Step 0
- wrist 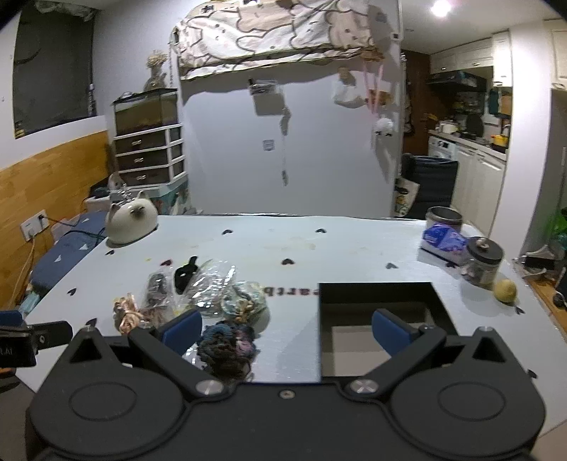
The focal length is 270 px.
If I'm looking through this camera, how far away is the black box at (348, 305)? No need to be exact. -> About 422 millimetres.
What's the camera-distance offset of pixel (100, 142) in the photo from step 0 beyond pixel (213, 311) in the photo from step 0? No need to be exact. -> About 766 millimetres.
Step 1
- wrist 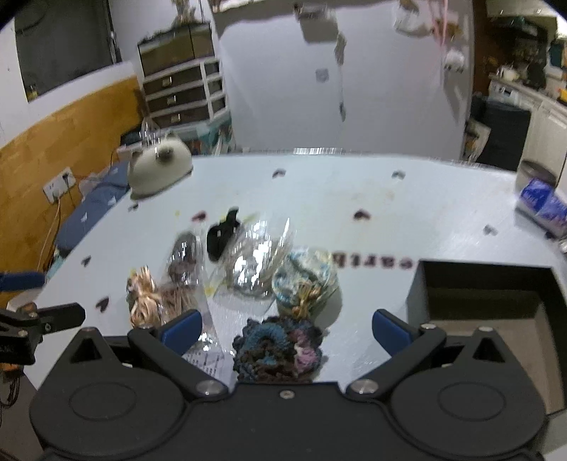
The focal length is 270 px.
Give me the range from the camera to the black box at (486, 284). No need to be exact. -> About 239 millimetres.
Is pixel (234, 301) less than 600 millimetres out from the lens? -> Yes.
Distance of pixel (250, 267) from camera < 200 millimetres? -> No.
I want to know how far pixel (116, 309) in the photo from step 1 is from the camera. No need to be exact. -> About 327 millimetres.
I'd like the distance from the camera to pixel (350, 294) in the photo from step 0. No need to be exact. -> About 412 millimetres.
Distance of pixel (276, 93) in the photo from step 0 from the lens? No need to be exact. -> About 1124 millimetres.
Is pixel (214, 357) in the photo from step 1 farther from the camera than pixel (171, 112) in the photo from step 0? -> No.
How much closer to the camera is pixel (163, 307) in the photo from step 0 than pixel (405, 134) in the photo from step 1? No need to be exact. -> 613 millimetres.
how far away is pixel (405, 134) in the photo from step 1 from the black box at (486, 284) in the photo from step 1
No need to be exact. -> About 1016 millimetres.
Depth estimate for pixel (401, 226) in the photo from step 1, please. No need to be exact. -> About 388 millimetres.
